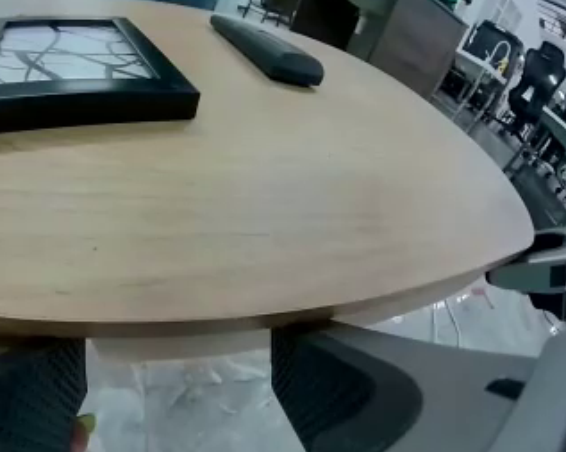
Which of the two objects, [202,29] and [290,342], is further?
[202,29]

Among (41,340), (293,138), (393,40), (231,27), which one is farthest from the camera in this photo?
(393,40)

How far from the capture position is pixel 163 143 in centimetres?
9.2

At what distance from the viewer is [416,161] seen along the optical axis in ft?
0.65

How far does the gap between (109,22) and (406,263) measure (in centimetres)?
23.9

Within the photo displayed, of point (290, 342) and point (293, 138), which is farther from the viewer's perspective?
point (293, 138)

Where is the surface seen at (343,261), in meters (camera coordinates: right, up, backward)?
(0.020, -0.012, -0.096)

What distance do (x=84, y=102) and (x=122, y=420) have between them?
47.5cm

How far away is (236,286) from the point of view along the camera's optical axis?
0.232 feet

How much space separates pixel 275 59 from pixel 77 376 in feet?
0.72

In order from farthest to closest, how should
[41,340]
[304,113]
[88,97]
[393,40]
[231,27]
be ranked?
[393,40] → [231,27] → [304,113] → [88,97] → [41,340]

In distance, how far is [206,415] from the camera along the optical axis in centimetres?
40.8

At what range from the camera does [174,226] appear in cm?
7.2

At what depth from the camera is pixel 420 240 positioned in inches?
5.05

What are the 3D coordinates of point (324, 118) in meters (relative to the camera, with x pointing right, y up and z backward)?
(0.030, 0.069, -0.176)

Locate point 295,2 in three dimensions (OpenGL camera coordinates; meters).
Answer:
(0.232, 1.698, -1.755)

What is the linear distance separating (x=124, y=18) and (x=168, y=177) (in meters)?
0.18

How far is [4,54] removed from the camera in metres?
0.07

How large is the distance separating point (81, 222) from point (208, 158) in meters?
0.05

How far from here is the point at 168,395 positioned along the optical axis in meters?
0.40

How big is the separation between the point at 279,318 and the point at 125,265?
4.3 centimetres

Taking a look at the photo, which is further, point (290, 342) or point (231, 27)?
point (231, 27)

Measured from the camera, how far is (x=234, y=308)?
0.07 m
